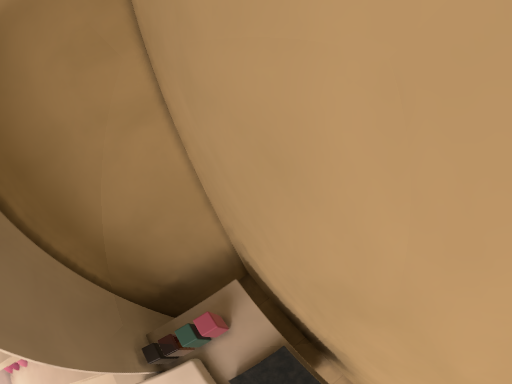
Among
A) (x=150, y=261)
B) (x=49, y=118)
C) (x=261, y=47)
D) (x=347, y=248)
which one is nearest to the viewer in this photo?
(x=261, y=47)

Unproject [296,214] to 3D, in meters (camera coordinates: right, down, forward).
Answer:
(0.050, 0.028, 0.238)

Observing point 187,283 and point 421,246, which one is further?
point 187,283

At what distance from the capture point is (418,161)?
0.254 feet

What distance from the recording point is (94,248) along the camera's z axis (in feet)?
2.243

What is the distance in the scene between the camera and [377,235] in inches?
5.22

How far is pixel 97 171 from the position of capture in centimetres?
56.0

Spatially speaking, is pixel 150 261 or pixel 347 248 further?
pixel 150 261

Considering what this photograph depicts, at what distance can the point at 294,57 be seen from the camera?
0.107m

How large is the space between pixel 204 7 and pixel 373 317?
0.425m

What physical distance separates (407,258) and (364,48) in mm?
142

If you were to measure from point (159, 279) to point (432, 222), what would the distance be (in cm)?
134.4

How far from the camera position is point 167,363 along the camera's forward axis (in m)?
0.670

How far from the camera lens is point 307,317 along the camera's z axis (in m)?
0.607

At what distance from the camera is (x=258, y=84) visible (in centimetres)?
15.5

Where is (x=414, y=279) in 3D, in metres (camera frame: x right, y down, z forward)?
(0.128, 0.071, 0.112)

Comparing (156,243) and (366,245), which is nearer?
(366,245)

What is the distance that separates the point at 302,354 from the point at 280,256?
1.455m

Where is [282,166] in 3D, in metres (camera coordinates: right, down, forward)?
(0.028, -0.027, 0.204)

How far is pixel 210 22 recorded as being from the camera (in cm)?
14.6

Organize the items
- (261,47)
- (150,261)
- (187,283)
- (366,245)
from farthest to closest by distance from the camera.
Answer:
(187,283), (150,261), (366,245), (261,47)

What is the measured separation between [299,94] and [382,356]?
45.4 centimetres

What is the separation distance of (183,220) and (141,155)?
421 millimetres
